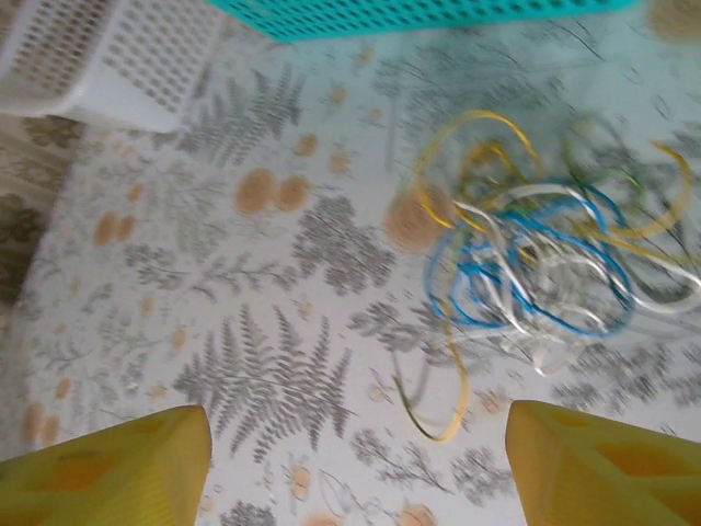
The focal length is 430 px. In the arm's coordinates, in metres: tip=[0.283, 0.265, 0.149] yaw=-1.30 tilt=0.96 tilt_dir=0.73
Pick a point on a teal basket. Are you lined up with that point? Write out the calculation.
Teal basket: at (290, 21)
Where the gripper would land if lowered vertically: (509, 430)
Offset right in the picture ≈ -0.106 m
Offset up in the picture ≈ 0.288 m
Picture right, in the arm's axes = (cos(yaw), sin(yaw)) = (cos(-1.30), sin(-1.30)) = (0.267, -0.964)
Picture up, in the arm's axes = (-sin(yaw), cos(yaw)) = (0.964, 0.267)
Move = offset right × picture right + offset up × picture up = -0.106 × (0.267, -0.964) + 0.288 × (0.964, 0.267) = (0.249, 0.179) m
Target = tip + move = (0.283, 0.265) + (0.249, 0.179) = (0.532, 0.444) m
Distance to move = √(0.249² + 0.179²) = 0.307 m
Lined up (within 0.02 m)? 0.307 ≥ 0.02, so no
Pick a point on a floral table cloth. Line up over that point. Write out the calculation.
Floral table cloth: at (230, 262)
Where the gripper would land if lowered vertically: (509, 430)
Offset right in the picture ≈ -0.190 m
Offset up in the picture ≈ 0.125 m
Picture right, in the arm's axes = (cos(yaw), sin(yaw)) = (cos(-1.30), sin(-1.30)) = (0.267, -0.964)
Picture up, in the arm's axes = (-sin(yaw), cos(yaw)) = (0.964, 0.267)
Move = offset right × picture right + offset up × picture up = -0.190 × (0.267, -0.964) + 0.125 × (0.964, 0.267) = (0.070, 0.217) m
Target = tip + move = (0.283, 0.265) + (0.070, 0.217) = (0.353, 0.482) m
Distance to move = √(0.070² + 0.217²) = 0.228 m
Lined up already (within 0.02 m)? 0.228 ≥ 0.02, so no
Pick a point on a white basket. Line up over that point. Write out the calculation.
White basket: at (111, 63)
Where the gripper would land if lowered vertically: (509, 430)
Offset right in the picture ≈ -0.240 m
Offset up in the picture ≈ 0.274 m
Picture right, in the arm's axes = (cos(yaw), sin(yaw)) = (cos(-1.30), sin(-1.30)) = (0.267, -0.964)
Picture up, in the arm's axes = (-sin(yaw), cos(yaw)) = (0.964, 0.267)
Move = offset right × picture right + offset up × picture up = -0.240 × (0.267, -0.964) + 0.274 × (0.964, 0.267) = (0.200, 0.305) m
Target = tip + move = (0.283, 0.265) + (0.200, 0.305) = (0.483, 0.570) m
Distance to move = √(0.200² + 0.305²) = 0.365 m
Lined up already (within 0.02 m)? 0.365 ≥ 0.02, so no
